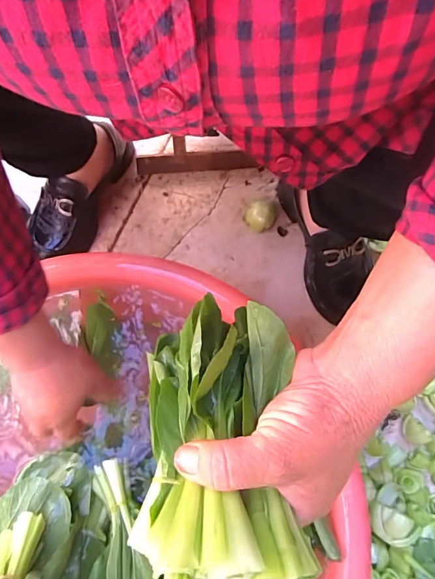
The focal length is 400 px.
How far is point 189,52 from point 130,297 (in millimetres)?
356

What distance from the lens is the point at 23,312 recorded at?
0.318m

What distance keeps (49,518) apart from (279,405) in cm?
30.1

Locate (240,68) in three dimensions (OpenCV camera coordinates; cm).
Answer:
(0.9, -8.4, 14.7)

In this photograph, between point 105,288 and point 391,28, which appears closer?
point 391,28

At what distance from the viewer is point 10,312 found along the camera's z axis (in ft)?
1.006

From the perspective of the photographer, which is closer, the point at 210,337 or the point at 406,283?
the point at 406,283

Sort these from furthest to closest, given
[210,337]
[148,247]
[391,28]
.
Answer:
[148,247] > [210,337] > [391,28]

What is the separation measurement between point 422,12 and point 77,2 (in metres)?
0.115

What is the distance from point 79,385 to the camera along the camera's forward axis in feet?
1.256

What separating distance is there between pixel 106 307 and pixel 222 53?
1.253 ft

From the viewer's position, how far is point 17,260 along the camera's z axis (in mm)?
308

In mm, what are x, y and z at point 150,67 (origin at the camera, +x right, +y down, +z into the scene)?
(-26, -87, 150)

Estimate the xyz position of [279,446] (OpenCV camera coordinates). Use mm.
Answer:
(32, 79, 207)

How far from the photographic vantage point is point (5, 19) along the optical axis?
0.453ft

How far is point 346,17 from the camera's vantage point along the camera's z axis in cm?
12.6

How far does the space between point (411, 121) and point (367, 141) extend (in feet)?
0.105

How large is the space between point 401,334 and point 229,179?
1.593 ft

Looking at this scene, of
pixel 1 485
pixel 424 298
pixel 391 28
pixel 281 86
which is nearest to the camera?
pixel 391 28

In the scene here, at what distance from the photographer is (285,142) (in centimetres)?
27.5

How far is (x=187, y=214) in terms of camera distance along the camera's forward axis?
63.5cm

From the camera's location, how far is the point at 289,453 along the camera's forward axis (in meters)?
0.205

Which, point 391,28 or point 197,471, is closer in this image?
point 391,28
